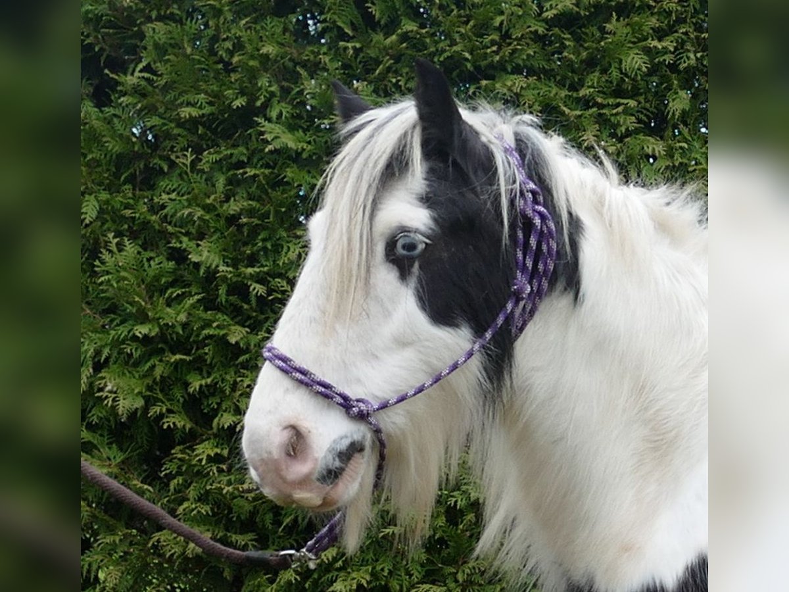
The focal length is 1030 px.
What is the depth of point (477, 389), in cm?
114.3
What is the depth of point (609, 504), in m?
1.13
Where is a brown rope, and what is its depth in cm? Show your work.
Position in the image: (181, 526)
Endpoints: (79, 469), (286, 567)
Size in pixels = sqrt((286 - 79)^2 + (567 - 469)^2) = 229 px
Real size ≈ 26.0 cm
Distance from the camera = focal length * real size / size in pixels = 1030 * 26.0 / 229 = 116.9 cm
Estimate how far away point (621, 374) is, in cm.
114.0
